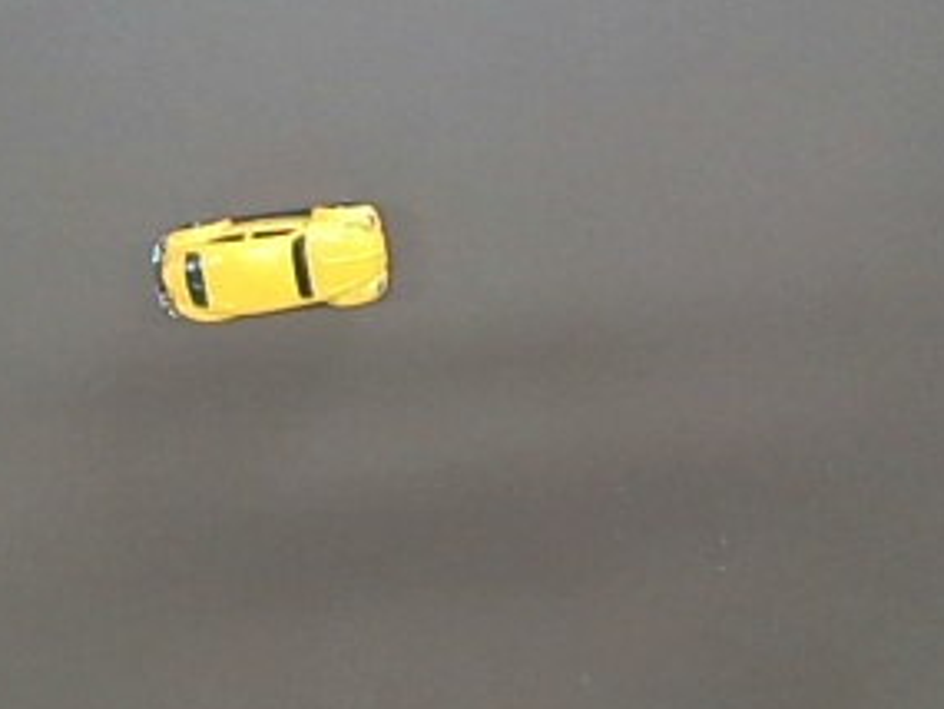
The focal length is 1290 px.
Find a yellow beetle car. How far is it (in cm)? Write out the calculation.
Position in the image: (253, 266)
Edges: (158, 275), (385, 251)
Apparent size = √((385 - 158)² + (275 - 251)²) = 228 px
Physical size ≈ 10.7 cm
Distance = focal length × physical size / apparent size = 1290 × 10.7 / 228 = 60.5 cm
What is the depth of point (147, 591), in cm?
66.1
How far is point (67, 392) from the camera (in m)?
0.636
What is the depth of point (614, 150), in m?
0.612
